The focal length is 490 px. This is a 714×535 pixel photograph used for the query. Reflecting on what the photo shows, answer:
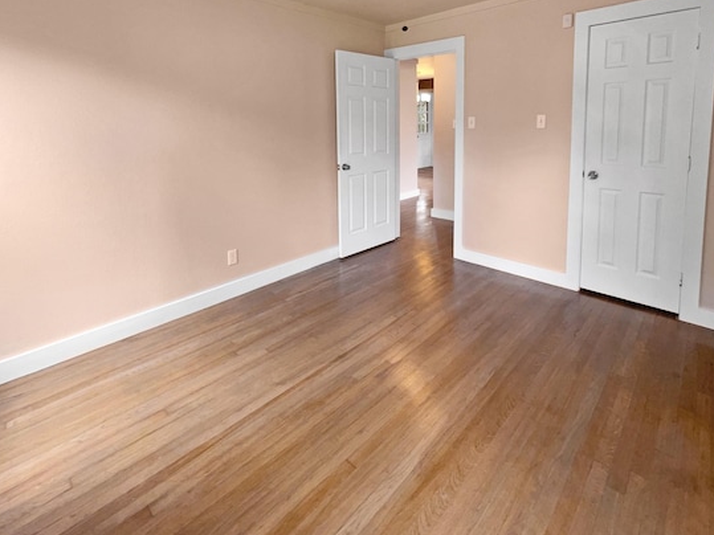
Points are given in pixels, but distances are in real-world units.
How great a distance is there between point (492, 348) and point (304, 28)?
3.25m

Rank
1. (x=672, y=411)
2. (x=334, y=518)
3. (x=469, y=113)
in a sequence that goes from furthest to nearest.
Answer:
(x=469, y=113) > (x=672, y=411) > (x=334, y=518)

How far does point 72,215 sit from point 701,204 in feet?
13.4

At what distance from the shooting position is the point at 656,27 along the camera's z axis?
131 inches

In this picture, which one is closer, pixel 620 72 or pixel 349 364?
pixel 349 364

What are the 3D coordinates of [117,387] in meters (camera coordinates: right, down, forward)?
(-1.36, 0.69, 2.82)

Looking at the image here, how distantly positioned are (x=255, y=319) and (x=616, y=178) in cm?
295

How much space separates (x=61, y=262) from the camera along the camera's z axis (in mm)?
3124

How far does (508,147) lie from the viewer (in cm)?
443

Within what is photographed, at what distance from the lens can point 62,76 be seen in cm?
300

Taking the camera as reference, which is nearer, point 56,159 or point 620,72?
point 56,159

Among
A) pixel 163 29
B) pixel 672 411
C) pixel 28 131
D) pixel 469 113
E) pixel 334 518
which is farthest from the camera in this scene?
pixel 469 113

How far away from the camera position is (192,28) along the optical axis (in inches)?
142

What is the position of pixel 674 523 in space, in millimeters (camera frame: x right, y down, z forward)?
(1144, 923, 1714)

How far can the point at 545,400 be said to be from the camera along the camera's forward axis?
8.27 feet

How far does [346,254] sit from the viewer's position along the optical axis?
5.22 meters

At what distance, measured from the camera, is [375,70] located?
512 centimetres

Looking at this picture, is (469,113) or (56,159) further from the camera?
(469,113)

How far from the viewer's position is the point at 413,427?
7.67ft

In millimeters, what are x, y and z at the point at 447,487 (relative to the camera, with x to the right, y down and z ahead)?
(362, 885, 1939)

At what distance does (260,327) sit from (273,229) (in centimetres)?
120

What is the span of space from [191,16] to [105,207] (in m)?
1.50

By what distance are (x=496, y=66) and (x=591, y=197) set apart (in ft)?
4.79
